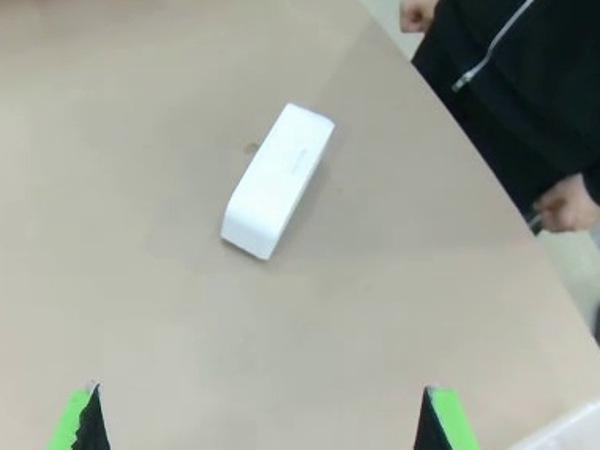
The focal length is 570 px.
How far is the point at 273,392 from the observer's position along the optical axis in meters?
0.462

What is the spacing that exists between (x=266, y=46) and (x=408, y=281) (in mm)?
310

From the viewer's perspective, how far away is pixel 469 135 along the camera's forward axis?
2.590 feet

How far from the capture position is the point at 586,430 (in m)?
0.428

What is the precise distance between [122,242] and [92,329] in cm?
8.4

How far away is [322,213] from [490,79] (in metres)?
0.329

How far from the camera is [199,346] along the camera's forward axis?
1.532ft

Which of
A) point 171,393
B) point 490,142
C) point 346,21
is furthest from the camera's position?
point 490,142

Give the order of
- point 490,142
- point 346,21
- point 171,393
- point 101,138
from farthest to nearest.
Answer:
point 490,142
point 346,21
point 101,138
point 171,393

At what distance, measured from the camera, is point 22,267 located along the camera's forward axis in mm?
463

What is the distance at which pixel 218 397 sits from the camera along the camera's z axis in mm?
451

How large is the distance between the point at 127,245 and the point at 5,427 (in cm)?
19.2

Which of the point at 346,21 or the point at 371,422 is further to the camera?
the point at 346,21

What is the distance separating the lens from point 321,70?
63.7cm

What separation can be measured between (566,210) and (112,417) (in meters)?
0.638

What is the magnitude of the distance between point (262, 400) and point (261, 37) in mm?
408

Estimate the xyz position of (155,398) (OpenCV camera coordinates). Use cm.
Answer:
(-11.5, 14.1, 43.9)

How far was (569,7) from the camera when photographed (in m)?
0.576

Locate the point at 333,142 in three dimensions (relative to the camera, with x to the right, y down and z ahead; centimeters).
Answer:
(3.6, -8.5, 59.3)

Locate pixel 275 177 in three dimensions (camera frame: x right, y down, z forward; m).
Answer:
(-0.020, -0.039, 0.474)

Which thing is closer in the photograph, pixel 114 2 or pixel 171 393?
pixel 171 393

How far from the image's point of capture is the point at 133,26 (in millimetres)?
617

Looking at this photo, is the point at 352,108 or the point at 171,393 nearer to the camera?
the point at 171,393
